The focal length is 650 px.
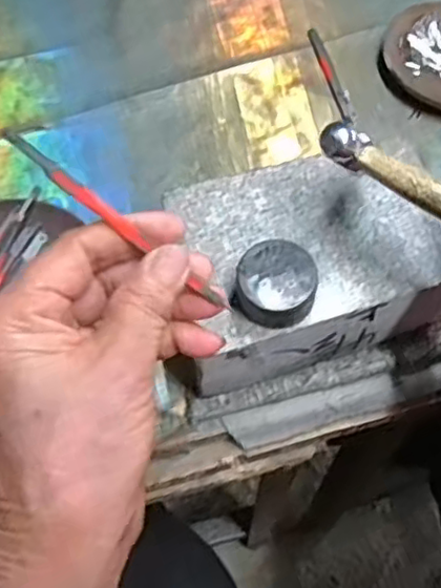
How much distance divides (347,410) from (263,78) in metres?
0.242

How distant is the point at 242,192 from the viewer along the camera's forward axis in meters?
0.350

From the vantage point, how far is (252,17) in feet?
1.593

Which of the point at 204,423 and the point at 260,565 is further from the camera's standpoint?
the point at 260,565

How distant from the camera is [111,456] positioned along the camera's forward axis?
0.212 m

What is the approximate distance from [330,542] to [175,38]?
62.8 cm

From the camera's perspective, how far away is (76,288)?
0.241 metres

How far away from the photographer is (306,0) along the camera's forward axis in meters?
0.494

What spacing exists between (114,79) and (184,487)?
0.278 meters

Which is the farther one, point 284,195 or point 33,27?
point 33,27

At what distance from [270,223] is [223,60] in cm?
18.9

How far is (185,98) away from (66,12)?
13.0cm

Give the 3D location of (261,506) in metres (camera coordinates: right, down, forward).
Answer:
(0.053, 0.250, 0.832)

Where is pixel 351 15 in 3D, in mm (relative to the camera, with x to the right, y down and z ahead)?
(102, -220, 484)

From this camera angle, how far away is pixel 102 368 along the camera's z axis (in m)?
0.219

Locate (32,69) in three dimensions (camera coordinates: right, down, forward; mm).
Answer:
(-136, -162, 469)

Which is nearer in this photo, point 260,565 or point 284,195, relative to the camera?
point 284,195

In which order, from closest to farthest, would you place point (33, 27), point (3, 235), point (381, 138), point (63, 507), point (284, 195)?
point (63, 507) < point (284, 195) < point (3, 235) < point (381, 138) < point (33, 27)

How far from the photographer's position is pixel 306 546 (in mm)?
832

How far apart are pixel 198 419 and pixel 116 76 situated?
257 mm

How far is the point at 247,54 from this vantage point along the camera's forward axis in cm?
47.1

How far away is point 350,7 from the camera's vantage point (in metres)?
0.488

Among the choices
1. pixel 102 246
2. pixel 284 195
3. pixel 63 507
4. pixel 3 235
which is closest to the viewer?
pixel 63 507
